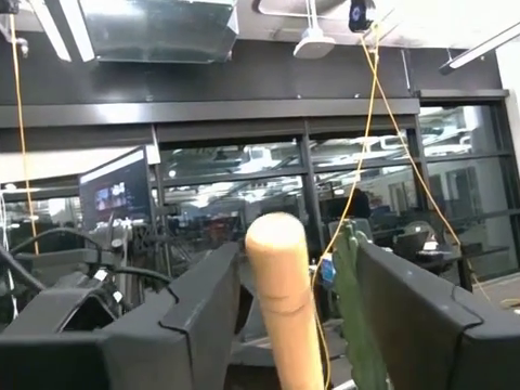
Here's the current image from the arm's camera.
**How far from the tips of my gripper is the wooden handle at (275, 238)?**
0.7 in

